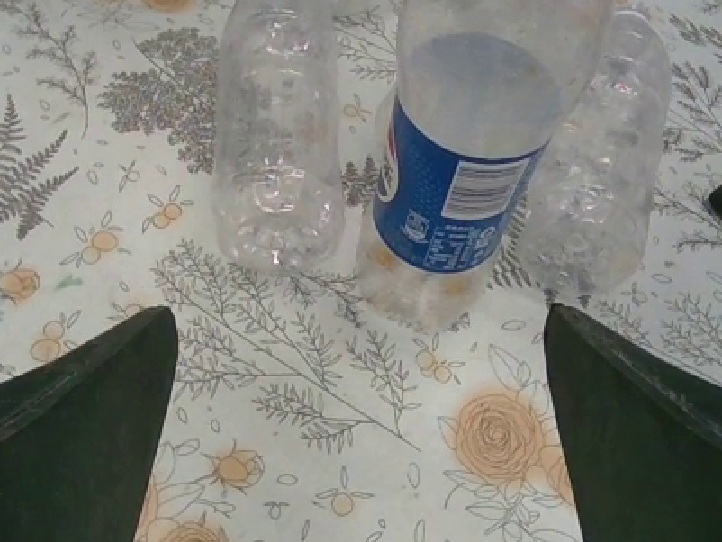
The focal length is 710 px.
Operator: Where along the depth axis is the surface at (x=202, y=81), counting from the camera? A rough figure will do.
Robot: Looks like 0.41 metres.
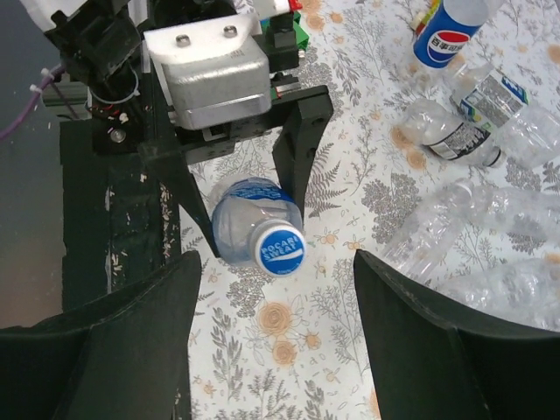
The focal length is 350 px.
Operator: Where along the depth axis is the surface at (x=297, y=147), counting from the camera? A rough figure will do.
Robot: Looks like 0.23 metres.
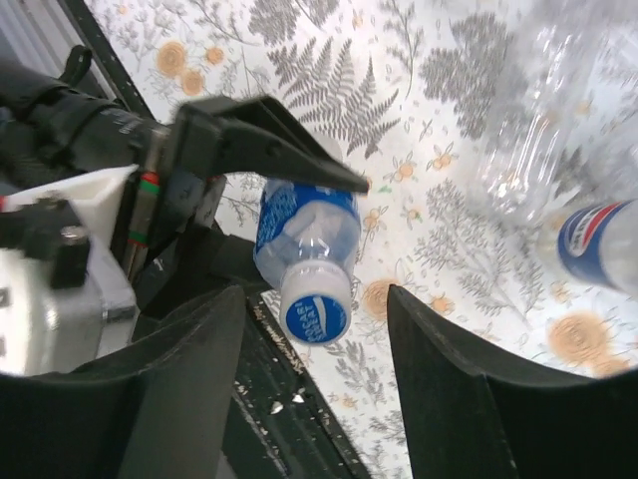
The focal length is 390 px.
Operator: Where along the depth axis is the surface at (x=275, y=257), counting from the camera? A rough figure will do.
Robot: Looks like 0.20 metres.
